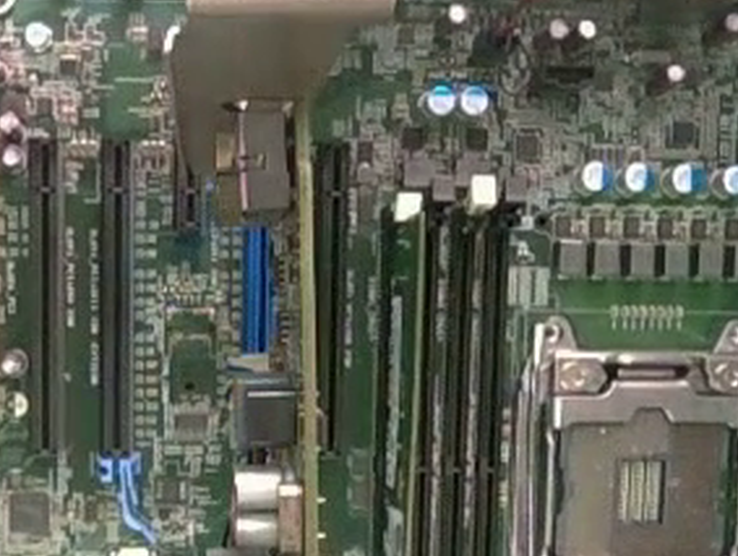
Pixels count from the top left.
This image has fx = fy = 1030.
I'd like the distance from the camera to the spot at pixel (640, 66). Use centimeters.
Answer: about 32.2 cm
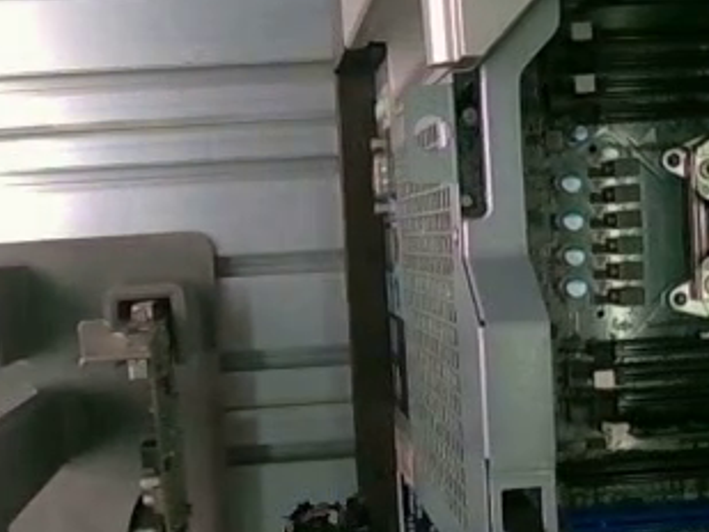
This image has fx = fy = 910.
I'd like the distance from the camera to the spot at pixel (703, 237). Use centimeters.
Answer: about 36.7 cm
